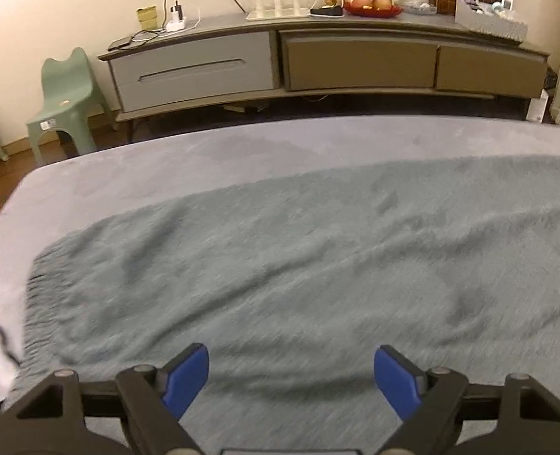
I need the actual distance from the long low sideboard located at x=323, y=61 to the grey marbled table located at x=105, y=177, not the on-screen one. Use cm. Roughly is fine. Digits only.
100
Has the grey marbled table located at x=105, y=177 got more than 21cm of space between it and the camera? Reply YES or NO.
YES
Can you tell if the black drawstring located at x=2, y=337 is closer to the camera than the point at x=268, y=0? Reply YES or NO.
YES
